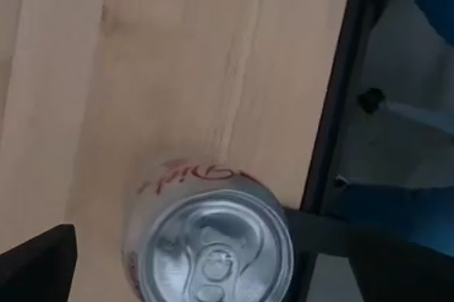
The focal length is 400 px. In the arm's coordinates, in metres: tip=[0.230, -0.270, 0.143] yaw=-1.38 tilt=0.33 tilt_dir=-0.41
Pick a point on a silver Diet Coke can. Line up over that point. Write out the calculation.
Silver Diet Coke can: at (208, 258)
Going straight down, the gripper lands at: (194, 222)
Gap right in the image ≈ 0.006 m
Gap up in the image ≈ -0.013 m
Image right, in the arm's axes = (cos(yaw), sin(yaw)) = (cos(-1.38), sin(-1.38)) = (0.190, -0.982)
Image up, in the arm's axes = (-sin(yaw), cos(yaw)) = (0.982, 0.190)
Move = gap right * image right + gap up * image up = 0.006 * (0.190, -0.982) + (-0.013) * (0.982, 0.190) = (-0.012, -0.008) m
New position = tip + move = (0.230, -0.270) + (-0.012, -0.008) = (0.218, -0.278) m
Distance to move = sqrt((-0.012)^2 + (-0.008)^2) = 0.014 m
Lined up before moving (within 0.02 m)? 0.014 < 0.02, so yes
